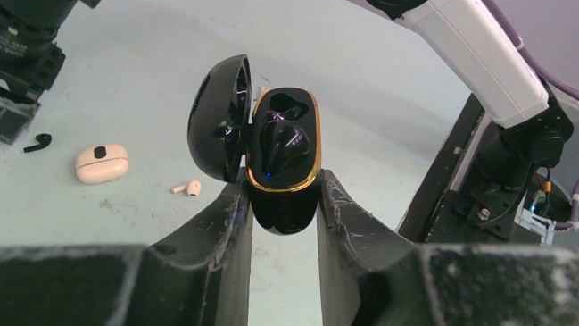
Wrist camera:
* **grip width for the black earbud @ (285, 143):** 15 millimeters
